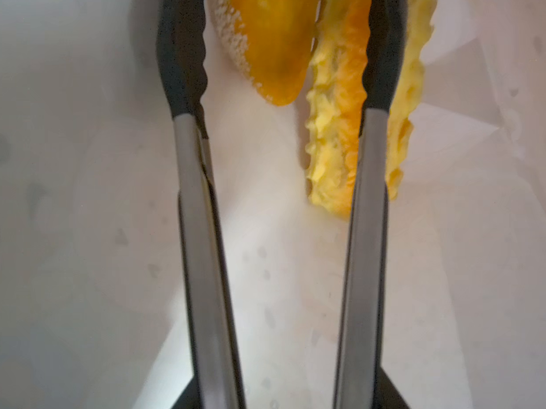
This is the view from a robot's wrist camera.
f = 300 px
> I'd like to know the distance between the ridged loaf seen at (333, 129) and pixel (163, 46).
[1] 34 inches [2] 4 inches [3] 8 inches [4] 17 inches
2
> How far is the ridged loaf seen at (333, 129) from where the picture was taken?
[1] 7 inches [2] 3 inches [3] 1 inch [4] 2 inches
1
> Looking at this photo, would you say pixel (217, 396) is nearer to the camera than pixel (163, 46)?
[1] Yes [2] No
1
